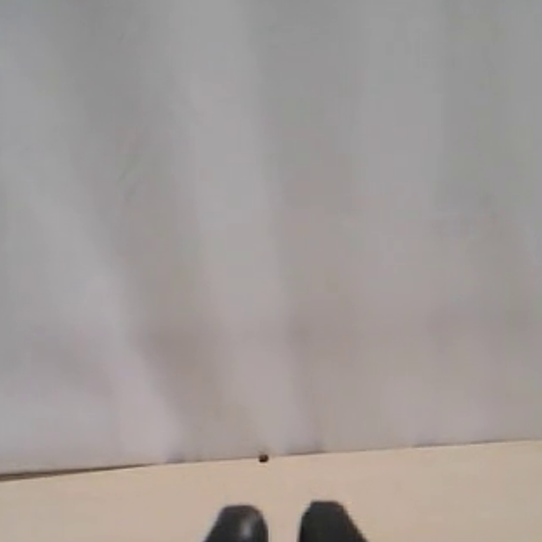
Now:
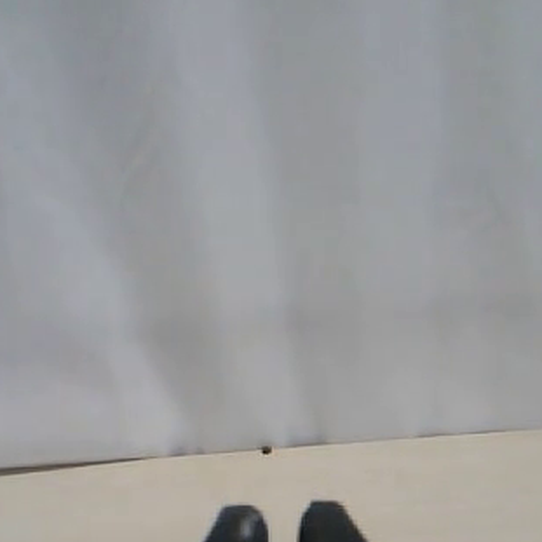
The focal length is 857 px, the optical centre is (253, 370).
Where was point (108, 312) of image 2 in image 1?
[108, 319]
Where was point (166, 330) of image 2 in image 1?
[165, 337]
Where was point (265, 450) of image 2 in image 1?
[263, 458]
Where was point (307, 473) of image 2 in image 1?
[305, 481]
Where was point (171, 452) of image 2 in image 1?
[169, 459]
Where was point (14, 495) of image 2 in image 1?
[11, 501]
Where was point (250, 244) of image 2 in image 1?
[249, 253]
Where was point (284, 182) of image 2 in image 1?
[285, 191]
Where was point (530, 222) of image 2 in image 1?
[529, 234]
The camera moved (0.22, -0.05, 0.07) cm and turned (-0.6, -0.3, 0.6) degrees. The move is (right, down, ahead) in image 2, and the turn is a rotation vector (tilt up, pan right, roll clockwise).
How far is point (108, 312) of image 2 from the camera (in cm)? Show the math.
In image 1: (108, 319)
Lens distortion: small
Corrected for the turn = (108, 319) rotated by (0.6, 0.3, -0.6) degrees = (112, 312)
Parallax in x = 112 − 108 = 4 px, too small to triangulate
Depth by eye ≈ 69.0 cm
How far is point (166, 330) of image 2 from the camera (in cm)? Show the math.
In image 1: (165, 337)
Lens distortion: small
Corrected for the turn = (165, 337) rotated by (0.6, 0.3, -0.6) degrees = (169, 329)
Parallax in x = 169 − 166 = 3 px, too small to triangulate
Depth by eye ≈ 69.9 cm
